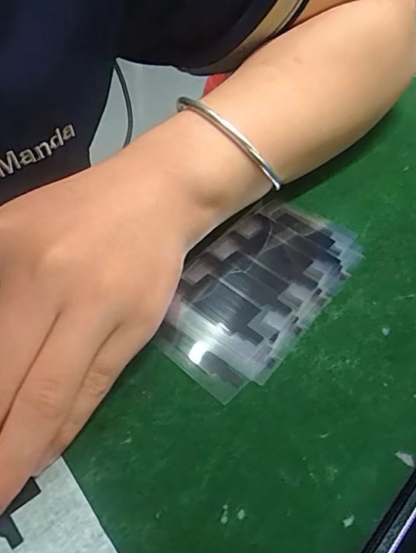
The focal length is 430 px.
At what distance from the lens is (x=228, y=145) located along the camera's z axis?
19.7 cm

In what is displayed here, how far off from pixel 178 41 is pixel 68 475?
0.680 ft

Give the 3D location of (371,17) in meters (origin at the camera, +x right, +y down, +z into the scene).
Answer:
(0.088, -0.137, 0.242)

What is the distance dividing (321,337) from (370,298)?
36 mm

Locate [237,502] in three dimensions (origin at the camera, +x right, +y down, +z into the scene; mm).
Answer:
(10, 76, 139)

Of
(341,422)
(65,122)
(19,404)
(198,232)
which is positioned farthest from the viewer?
(65,122)

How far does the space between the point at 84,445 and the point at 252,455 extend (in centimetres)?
6.0

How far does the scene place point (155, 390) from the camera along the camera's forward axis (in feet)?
0.54

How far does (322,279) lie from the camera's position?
205 millimetres

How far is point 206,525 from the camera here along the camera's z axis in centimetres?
13.4

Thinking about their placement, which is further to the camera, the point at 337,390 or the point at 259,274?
the point at 259,274

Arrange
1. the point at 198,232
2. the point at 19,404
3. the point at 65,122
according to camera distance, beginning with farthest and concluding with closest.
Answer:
the point at 65,122
the point at 198,232
the point at 19,404

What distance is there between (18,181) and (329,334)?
6.39 inches

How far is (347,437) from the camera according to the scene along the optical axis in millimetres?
155

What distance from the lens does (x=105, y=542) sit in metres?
0.13

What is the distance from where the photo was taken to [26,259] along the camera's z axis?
13.8 cm

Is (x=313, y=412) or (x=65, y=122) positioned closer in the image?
(x=313, y=412)

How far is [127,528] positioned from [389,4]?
28.3cm

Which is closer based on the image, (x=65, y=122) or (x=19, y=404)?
(x=19, y=404)

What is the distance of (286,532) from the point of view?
0.438ft

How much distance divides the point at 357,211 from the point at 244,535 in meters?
0.19

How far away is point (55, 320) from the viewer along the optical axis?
0.14 metres

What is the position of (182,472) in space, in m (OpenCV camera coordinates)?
(-0.009, 0.068, 0.145)
